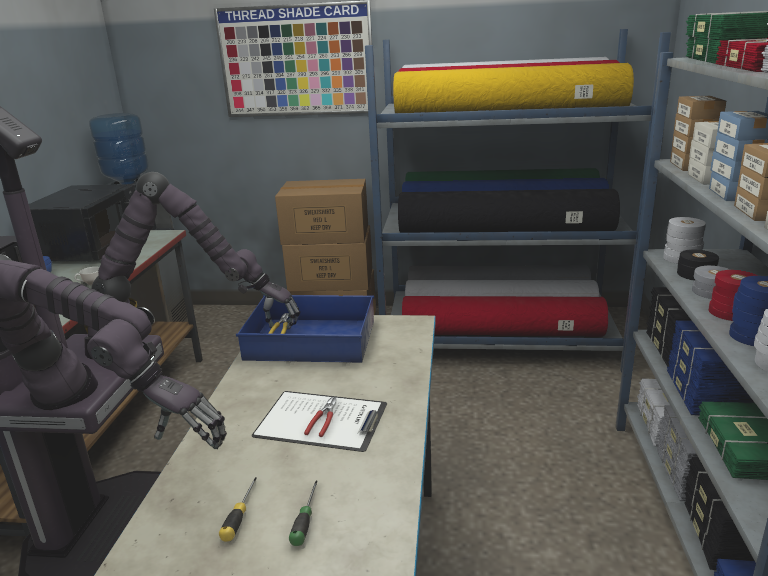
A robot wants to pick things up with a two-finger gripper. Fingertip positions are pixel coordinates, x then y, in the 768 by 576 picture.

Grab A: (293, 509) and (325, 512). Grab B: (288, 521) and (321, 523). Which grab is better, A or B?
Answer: B

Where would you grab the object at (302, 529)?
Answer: [[284, 529], [319, 532]]

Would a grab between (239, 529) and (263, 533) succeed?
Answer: No

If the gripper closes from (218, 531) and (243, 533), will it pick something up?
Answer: Yes

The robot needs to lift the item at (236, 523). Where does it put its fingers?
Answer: [[216, 529], [248, 530]]

